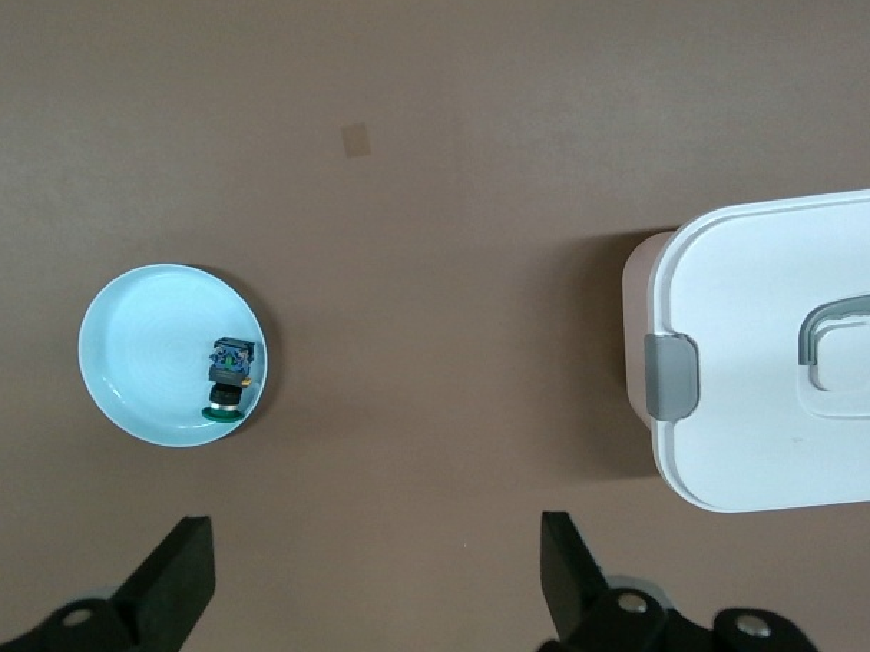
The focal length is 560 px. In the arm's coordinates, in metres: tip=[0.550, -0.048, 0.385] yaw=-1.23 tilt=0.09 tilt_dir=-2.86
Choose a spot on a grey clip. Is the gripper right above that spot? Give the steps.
Grey clip: at (668, 373)
Where the gripper would land: (407, 304)
Error right in the picture ≈ 0.193 m
Error up in the picture ≈ -0.028 m
Picture right, in the arm's axes = (cos(yaw), sin(yaw)) = (cos(-1.23), sin(-1.23)) = (0.334, -0.942)
Picture up, in the arm's axes = (-sin(yaw), cos(yaw)) = (0.942, 0.334)
Move = error right · picture right + error up · picture up = 0.193 · (0.334, -0.942) + (-0.028) · (0.942, 0.334) = (0.038, -0.191) m
New position = tip + move = (0.550, -0.048) + (0.038, -0.191) = (0.588, -0.239) m
Distance to move = √(0.038² + (-0.191)²) = 0.195 m
Lined up (within 0.02 m)? 0.195 ≥ 0.02, so no
